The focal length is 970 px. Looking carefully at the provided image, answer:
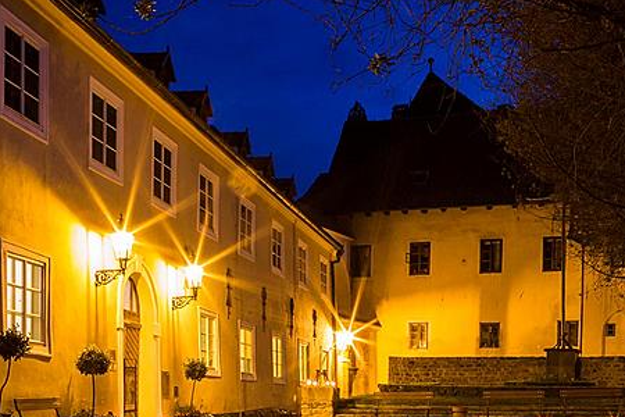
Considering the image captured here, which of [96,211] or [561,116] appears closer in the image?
[561,116]

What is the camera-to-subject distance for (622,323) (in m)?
36.9

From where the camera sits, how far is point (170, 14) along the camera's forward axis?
3.94 m

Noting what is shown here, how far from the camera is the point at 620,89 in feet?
20.8

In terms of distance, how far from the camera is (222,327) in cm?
2287

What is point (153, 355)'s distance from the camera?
1858 centimetres

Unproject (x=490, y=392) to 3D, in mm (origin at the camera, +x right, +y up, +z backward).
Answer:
(4244, -4376, -22811)

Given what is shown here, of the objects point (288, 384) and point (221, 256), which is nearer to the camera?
point (221, 256)

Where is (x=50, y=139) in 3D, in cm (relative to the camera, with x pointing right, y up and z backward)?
(-396, 103, -1500)

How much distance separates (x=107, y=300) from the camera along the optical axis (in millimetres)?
16526

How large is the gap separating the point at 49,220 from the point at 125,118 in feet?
12.4

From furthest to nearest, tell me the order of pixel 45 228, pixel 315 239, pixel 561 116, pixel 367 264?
pixel 367 264 → pixel 315 239 → pixel 45 228 → pixel 561 116

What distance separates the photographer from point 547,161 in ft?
38.3

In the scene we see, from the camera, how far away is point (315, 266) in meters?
35.1

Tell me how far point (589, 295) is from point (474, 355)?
5313 mm

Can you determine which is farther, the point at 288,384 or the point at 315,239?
the point at 315,239

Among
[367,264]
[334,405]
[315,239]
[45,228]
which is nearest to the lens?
[45,228]

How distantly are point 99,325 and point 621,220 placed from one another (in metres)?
8.67

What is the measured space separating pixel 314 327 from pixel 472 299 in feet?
28.2

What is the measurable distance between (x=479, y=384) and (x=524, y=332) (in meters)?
6.07

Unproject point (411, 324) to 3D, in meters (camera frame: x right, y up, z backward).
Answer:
(4.17, -4.88, -40.58)

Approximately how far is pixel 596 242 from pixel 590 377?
52.6ft

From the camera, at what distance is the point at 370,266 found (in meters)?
41.3
